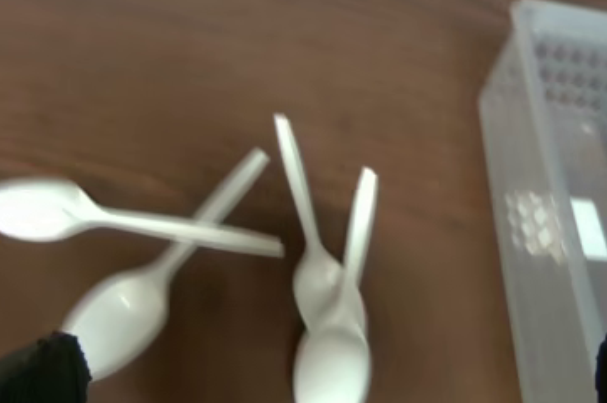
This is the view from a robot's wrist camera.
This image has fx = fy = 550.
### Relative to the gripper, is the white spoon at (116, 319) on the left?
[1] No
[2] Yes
2

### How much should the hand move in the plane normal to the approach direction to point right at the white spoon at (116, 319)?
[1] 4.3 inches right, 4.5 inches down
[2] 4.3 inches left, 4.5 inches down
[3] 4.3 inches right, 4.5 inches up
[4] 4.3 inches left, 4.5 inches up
2

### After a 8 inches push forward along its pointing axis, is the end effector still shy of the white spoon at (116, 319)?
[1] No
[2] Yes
1

